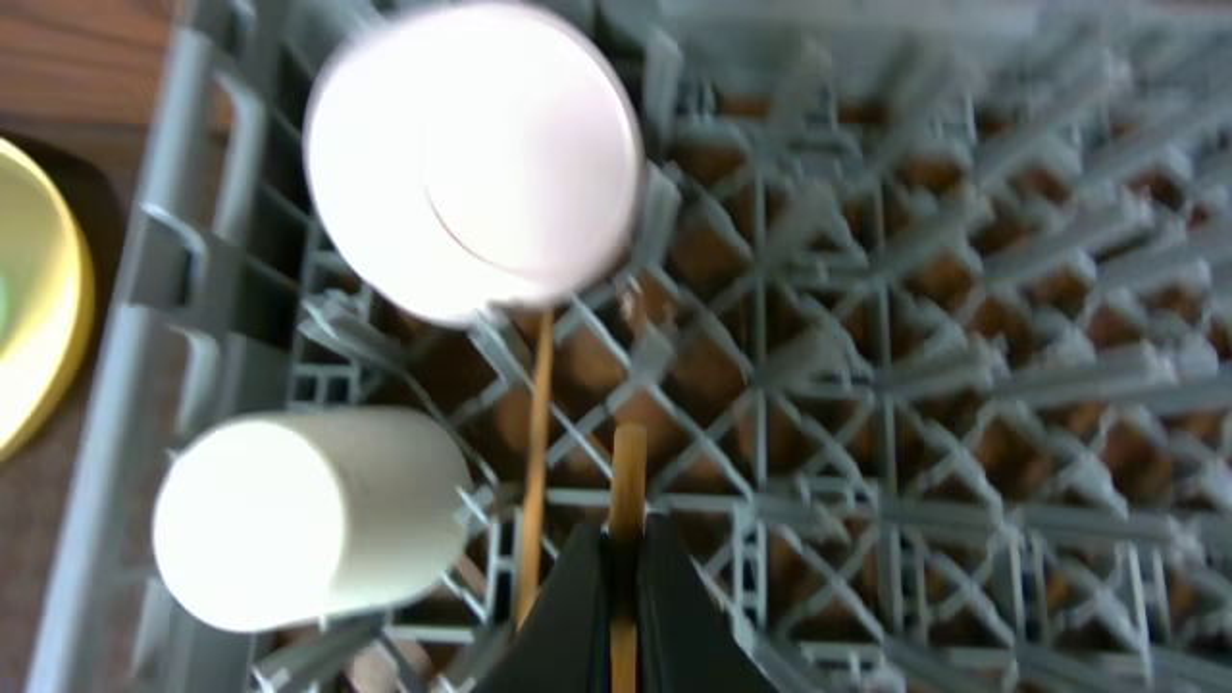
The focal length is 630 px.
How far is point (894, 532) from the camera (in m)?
0.25
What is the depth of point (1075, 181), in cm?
29.3
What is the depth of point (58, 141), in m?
0.30
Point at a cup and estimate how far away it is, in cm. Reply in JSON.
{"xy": [310, 530], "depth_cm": 16.6}
